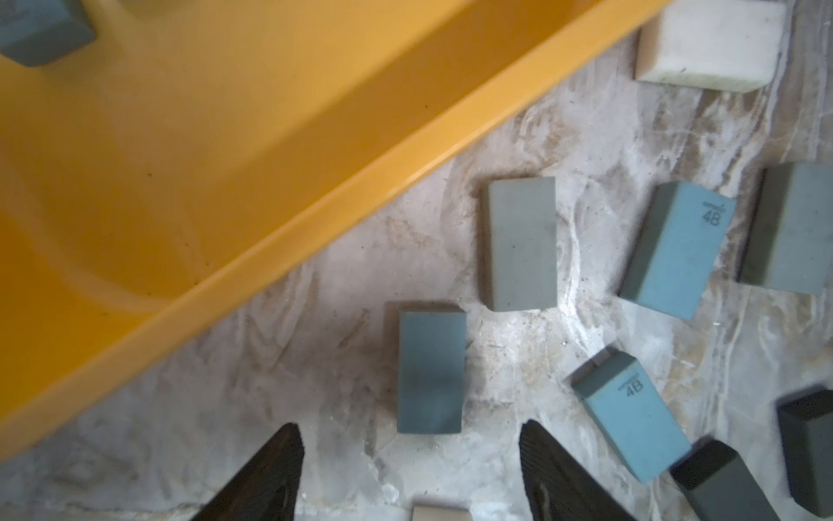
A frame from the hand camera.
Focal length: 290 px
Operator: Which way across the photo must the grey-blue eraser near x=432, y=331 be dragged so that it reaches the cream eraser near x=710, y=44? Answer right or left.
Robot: right
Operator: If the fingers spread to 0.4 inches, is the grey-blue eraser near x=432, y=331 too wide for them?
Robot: yes
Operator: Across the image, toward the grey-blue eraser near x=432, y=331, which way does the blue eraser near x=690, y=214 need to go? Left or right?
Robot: left
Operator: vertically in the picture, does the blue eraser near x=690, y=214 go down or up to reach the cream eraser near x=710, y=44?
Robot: up
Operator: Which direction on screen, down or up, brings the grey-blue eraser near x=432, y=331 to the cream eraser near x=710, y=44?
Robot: up
